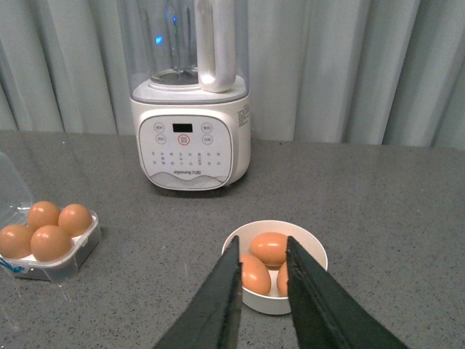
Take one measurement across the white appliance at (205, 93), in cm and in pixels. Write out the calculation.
Physical span ≈ 18.5 cm
Edges: (131, 96), (248, 92)
Span in the image = √((248 - 131)² + (96 - 92)²) = 117 px
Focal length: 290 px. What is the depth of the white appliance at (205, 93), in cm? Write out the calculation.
Distance = focal length · physical span / span in the image = 290 · 18.5 / 117 = 45.9 cm
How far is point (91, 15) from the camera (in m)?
0.624
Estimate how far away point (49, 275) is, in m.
0.347
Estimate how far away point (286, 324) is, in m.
0.304
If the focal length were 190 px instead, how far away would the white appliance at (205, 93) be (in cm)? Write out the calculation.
Distance = focal length · physical span / span in the image = 190 · 18.5 / 117 = 30.0 cm
